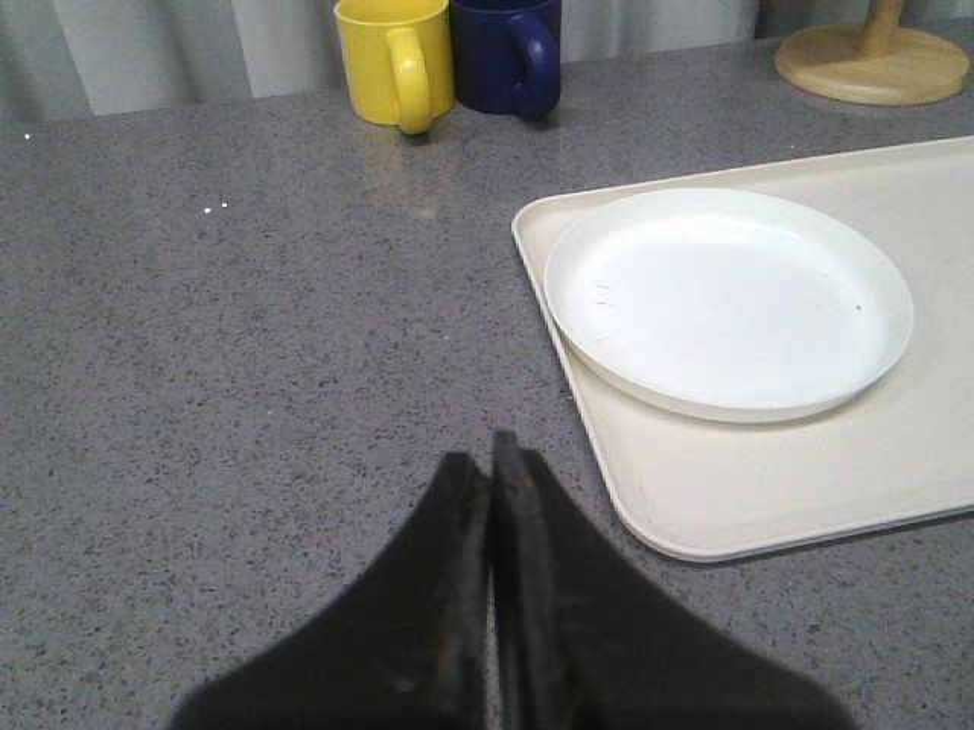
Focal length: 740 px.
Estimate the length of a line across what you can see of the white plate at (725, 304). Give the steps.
Physical span ≈ 18.1 cm
Edge pixels: (546, 272), (908, 338)
Span in pixels = √((908 - 546)² + (338 - 272)²) = 368 px
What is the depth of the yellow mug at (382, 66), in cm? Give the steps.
Physical span ≈ 8.3 cm
Edge pixels: (345, 69), (451, 62)
Span in pixels = √((451 - 345)² + (69 - 62)²) = 106 px
Distance from the camera = focal length · physical span / span in pixels = 740 · 8.3 / 106 = 57.9 cm
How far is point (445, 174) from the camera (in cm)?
53.5
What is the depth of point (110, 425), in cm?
36.6
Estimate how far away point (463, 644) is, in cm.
7.2
